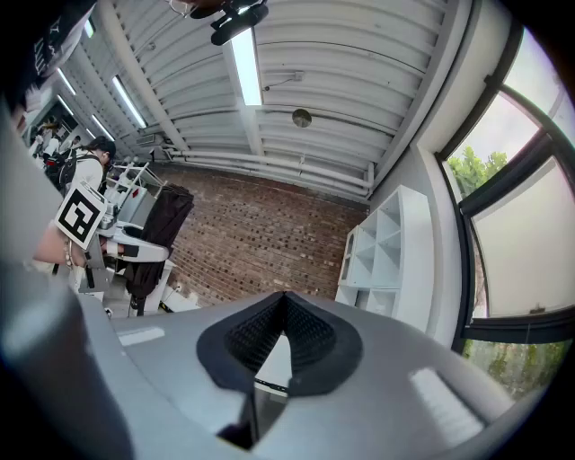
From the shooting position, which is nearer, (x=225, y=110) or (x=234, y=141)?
(x=225, y=110)

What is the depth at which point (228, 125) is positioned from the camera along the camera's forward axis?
1.69 m

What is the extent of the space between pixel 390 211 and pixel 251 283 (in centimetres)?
159.7

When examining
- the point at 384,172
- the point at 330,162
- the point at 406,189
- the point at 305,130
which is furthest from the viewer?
the point at 330,162

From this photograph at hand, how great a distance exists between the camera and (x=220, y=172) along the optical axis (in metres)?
2.22

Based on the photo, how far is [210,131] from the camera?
1.84 metres

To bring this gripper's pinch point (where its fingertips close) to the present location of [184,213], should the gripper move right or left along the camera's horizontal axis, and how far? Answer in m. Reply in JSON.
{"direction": "left", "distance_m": 0.168}

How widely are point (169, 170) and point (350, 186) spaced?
365.7 centimetres

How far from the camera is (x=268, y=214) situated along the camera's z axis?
1.85 metres

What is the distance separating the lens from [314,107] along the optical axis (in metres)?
1.20

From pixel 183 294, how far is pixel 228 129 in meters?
2.48

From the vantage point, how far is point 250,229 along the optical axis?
5.842ft

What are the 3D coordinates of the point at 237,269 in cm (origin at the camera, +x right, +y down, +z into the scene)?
(-59.8, 55.0, 158.3)

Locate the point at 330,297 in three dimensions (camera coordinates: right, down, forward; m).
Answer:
(0.514, 0.840, 1.425)

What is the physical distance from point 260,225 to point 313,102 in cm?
160.6

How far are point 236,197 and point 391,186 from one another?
208.8 centimetres

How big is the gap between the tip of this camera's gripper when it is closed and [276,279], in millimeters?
1543

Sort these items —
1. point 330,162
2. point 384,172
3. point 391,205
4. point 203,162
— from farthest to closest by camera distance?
1. point 203,162
2. point 330,162
3. point 384,172
4. point 391,205

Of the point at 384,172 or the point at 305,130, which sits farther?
the point at 305,130

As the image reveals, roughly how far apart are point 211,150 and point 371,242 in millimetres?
3067

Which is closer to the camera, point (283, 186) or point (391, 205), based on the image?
point (391, 205)

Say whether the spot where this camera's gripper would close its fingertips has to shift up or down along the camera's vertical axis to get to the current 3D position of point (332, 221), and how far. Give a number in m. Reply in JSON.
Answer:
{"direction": "up", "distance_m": 0.110}

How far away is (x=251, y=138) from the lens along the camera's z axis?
1.61m

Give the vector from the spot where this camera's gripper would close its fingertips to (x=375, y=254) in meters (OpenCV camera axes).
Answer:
(0.627, 0.148, 0.717)

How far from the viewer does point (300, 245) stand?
5.493 feet

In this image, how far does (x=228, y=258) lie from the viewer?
5.378 ft

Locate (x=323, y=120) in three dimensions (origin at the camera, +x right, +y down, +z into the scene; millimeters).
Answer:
(442, -1220, 1317)
